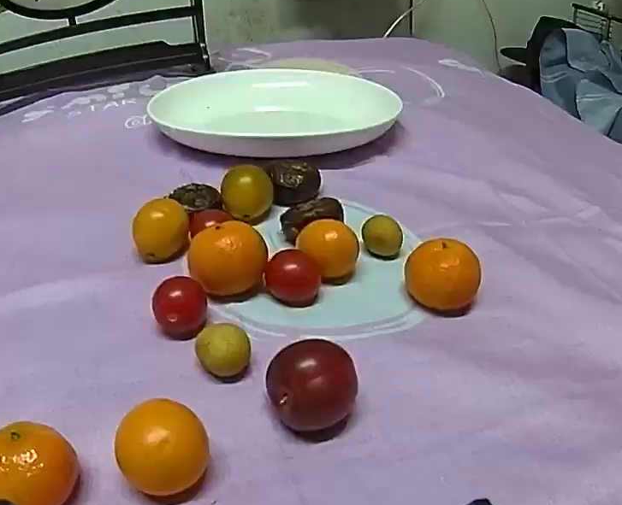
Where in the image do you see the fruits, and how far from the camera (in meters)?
(239,255), 0.275 meters

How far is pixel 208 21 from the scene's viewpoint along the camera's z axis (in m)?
1.219

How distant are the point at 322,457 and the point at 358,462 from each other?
0.049 feet

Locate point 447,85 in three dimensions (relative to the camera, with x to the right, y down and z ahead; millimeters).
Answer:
(181, -224, 653)

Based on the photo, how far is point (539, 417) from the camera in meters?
0.217

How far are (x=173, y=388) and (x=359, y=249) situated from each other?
0.134 meters

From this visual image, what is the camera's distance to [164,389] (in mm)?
229

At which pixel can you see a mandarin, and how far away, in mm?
(27, 471), 157 mm

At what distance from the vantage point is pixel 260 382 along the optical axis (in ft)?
0.773

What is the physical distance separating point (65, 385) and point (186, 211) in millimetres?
136

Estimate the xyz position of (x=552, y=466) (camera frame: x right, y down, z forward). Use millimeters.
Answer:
(104, 83, 191)

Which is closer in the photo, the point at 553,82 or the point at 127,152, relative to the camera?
the point at 127,152

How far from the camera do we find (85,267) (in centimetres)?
31.0

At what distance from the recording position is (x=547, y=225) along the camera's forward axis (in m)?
0.371

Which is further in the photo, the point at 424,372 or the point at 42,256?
the point at 42,256

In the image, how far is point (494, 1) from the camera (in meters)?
1.375

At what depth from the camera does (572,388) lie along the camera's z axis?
23.3cm

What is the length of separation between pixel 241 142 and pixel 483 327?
239 millimetres

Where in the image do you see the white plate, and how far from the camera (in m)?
[275, 112], 0.554 m
